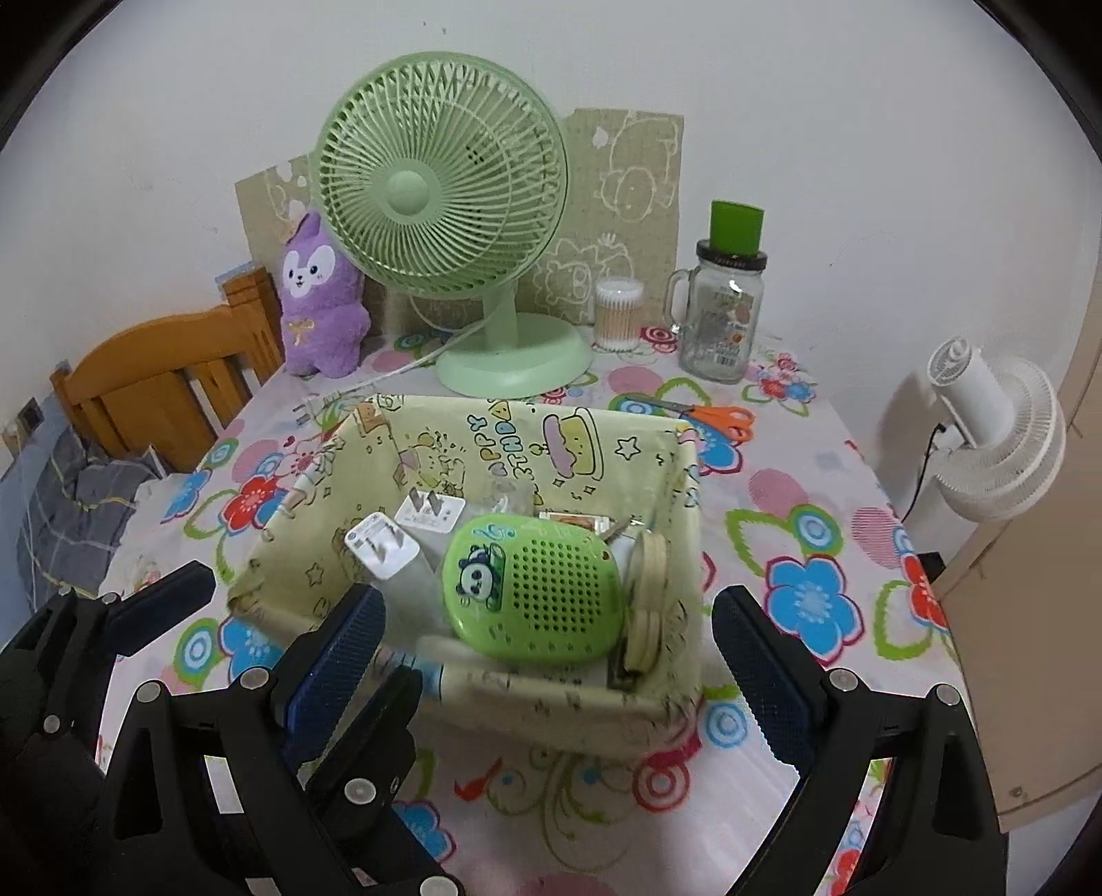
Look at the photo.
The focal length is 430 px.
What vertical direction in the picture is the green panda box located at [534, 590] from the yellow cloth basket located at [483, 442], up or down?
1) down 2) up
1
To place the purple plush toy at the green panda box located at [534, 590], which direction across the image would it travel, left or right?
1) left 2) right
2
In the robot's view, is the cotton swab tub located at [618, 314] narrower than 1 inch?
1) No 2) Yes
1
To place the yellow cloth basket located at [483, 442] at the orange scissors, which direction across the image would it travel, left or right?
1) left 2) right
2
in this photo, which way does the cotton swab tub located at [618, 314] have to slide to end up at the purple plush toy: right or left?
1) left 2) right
1
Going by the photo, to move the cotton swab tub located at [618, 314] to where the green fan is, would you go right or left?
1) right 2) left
2
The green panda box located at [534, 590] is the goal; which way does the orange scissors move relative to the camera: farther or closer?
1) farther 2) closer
2
